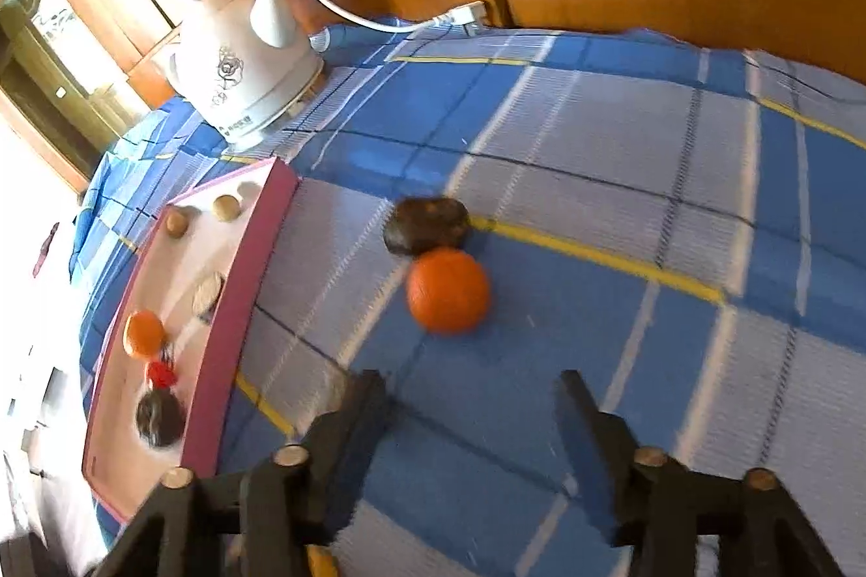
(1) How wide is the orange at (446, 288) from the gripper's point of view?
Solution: It's about 3.9 centimetres across.
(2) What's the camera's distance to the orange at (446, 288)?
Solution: It's roughly 18.1 centimetres from the lens.
